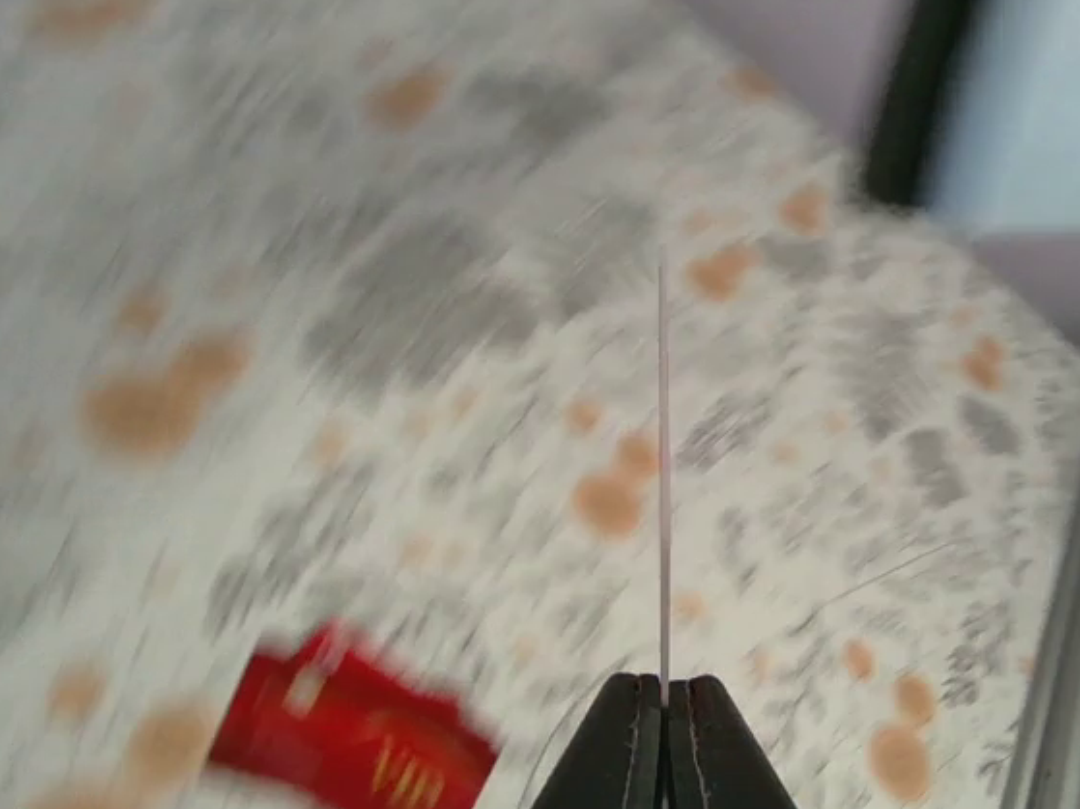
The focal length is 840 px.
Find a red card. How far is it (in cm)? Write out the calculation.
Location: (371, 744)
Opposite edges: (238, 688), (477, 792)
Span in pixels = √((477 − 238)² + (792 − 688)²) = 261 px
True span ≈ 10.1 cm
Distance = focal length × true span ÷ span in pixels = 840 × 10.1 ÷ 261 = 32.5 cm
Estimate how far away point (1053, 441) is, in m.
0.674
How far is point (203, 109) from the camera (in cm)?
46.9
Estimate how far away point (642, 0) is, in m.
0.782
